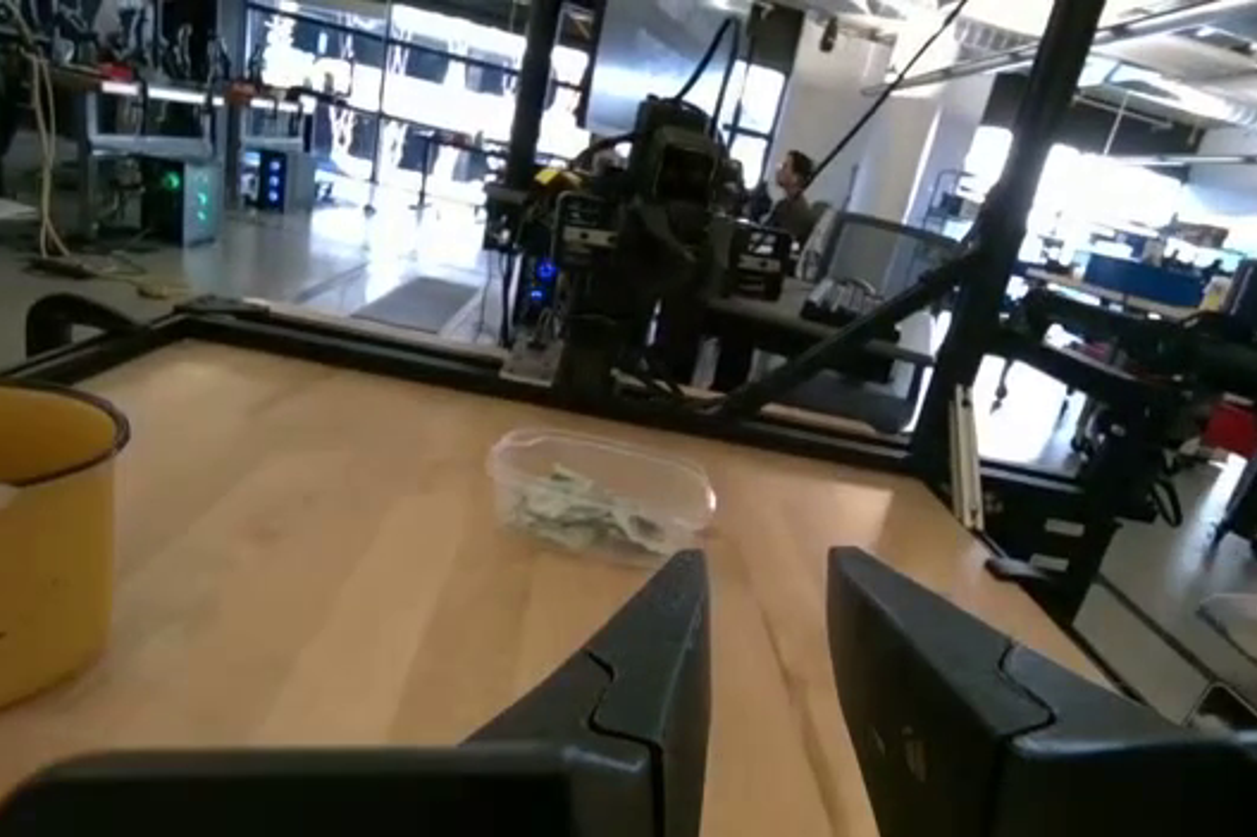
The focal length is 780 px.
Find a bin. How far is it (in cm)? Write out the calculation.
Pixel: (25, 442)
Opposite edges: (25, 385), (25, 695)
Size in pixels = 695 - 385 = 310 px
True size: about 12.4 cm
Distance from the camera = focal length * true size / size in pixels = 780 * 12.4 / 310 = 31.2 cm
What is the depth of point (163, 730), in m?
0.288
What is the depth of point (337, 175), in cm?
471.9
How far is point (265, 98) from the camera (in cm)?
444.8
